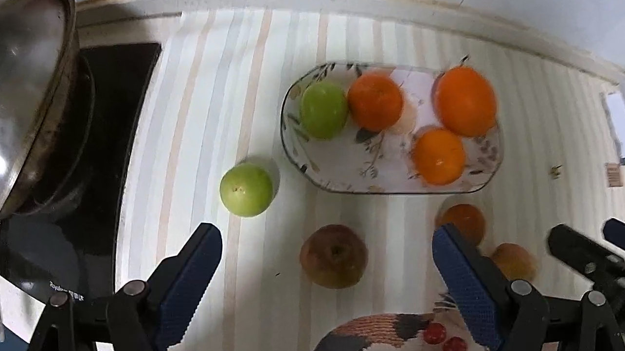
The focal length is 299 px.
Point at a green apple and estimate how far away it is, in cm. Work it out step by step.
Position in the image: (324, 110)
Edge pixels: (323, 79), (323, 139)
Apparent size = 139 - 79 = 60 px
Physical size ~ 6.3 cm
Distance from the camera = focal length * physical size / apparent size = 299 * 6.3 / 60 = 31.4 cm
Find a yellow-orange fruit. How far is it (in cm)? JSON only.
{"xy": [514, 261], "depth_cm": 27.1}
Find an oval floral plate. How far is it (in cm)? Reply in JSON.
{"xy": [373, 176], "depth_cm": 32.8}
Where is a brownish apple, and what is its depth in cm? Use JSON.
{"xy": [332, 256], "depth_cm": 25.6}
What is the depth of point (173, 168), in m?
0.319
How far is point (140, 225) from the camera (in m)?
0.292
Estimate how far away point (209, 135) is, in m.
0.337
